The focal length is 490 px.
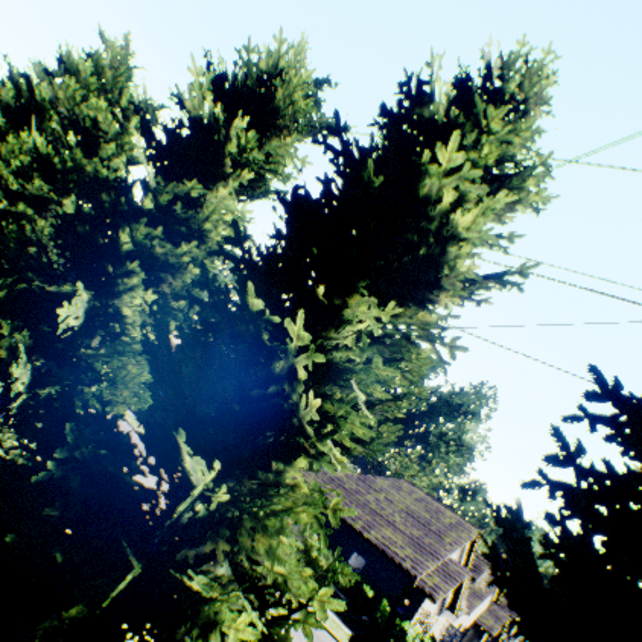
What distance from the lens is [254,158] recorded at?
35.3 ft

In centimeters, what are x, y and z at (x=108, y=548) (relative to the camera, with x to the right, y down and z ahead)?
(-237, 254, 516)

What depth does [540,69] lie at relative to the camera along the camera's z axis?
307 inches

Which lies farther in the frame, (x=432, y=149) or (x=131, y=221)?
(x=131, y=221)

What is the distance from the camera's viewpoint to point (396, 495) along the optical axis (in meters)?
29.2

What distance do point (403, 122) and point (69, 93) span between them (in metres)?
14.5

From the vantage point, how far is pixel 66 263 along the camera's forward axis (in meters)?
9.82

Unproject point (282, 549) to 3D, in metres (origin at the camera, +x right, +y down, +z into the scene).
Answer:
(-0.49, 2.89, 5.85)

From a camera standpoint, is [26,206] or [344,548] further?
[344,548]

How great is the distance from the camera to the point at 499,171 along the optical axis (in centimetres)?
790

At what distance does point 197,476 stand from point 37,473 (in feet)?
7.09

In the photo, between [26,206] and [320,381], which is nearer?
[320,381]

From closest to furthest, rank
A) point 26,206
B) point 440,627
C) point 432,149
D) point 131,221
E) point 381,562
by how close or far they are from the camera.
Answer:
point 432,149 → point 131,221 → point 26,206 → point 381,562 → point 440,627

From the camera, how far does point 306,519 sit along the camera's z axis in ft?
20.2

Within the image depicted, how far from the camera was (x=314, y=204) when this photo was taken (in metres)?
6.88

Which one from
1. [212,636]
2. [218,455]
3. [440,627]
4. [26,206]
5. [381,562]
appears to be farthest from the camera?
[440,627]

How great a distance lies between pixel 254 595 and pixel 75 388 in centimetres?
320

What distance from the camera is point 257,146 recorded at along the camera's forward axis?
37.8 ft

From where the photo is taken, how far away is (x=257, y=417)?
5.87 meters

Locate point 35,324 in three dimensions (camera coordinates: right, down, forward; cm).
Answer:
(-563, 10, 956)

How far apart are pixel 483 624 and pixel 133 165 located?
134 ft

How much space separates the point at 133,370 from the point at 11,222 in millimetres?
7341

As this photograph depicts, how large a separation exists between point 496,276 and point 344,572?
16.0 ft
